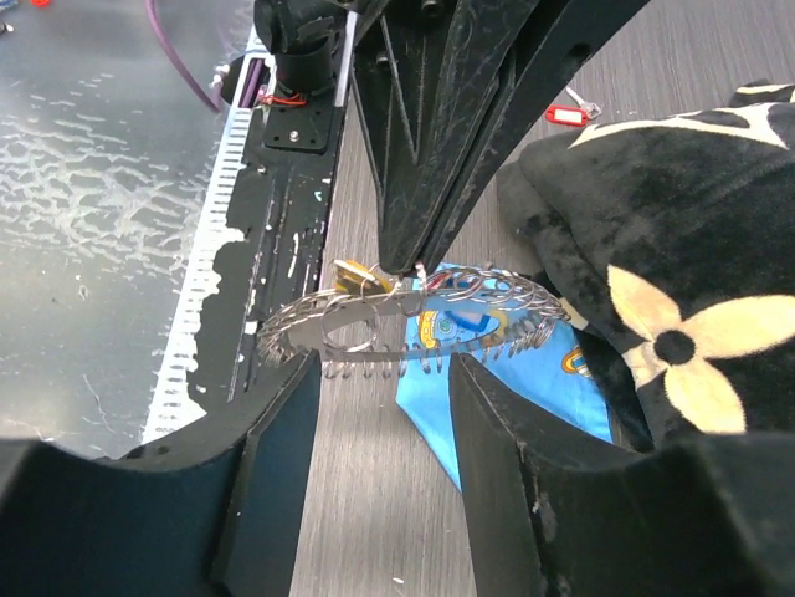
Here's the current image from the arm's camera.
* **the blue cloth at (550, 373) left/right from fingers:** 6 inches right
